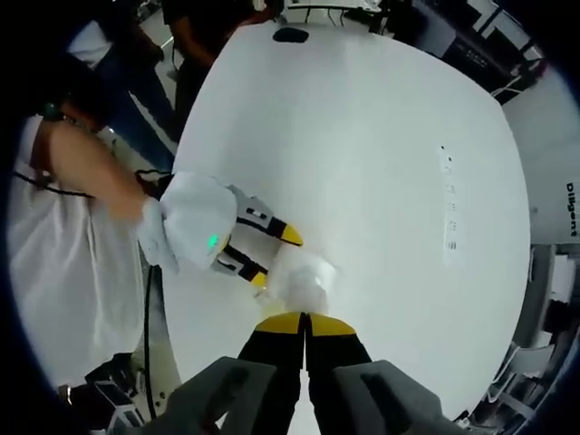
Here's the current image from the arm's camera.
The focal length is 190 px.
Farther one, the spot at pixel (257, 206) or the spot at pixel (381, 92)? The spot at pixel (381, 92).
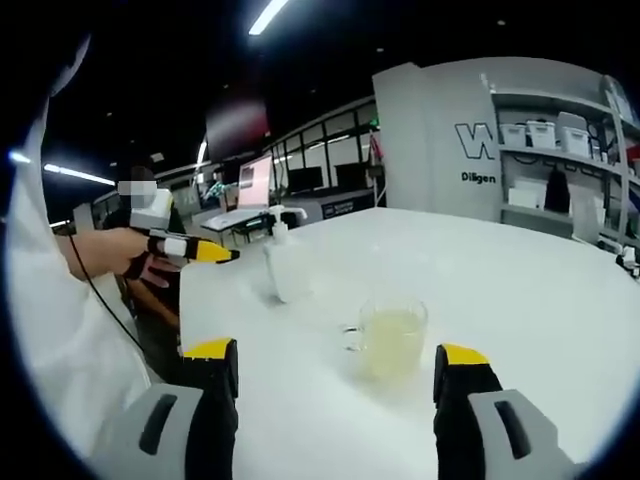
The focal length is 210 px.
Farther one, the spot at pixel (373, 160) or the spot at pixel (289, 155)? The spot at pixel (289, 155).
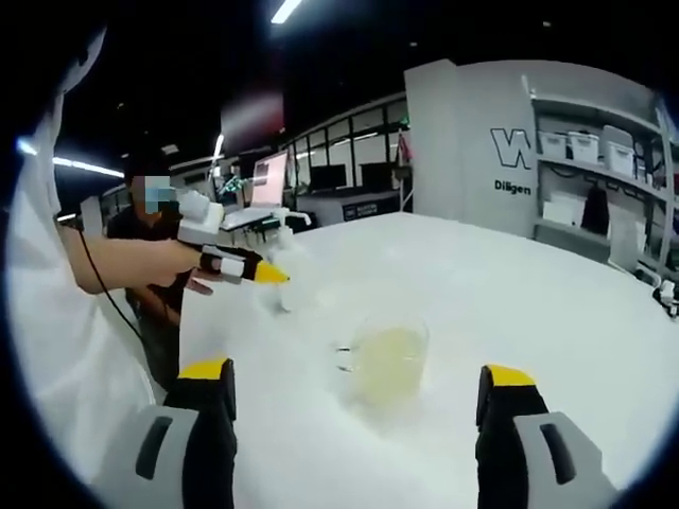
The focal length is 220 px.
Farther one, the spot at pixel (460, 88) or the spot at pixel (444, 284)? The spot at pixel (460, 88).
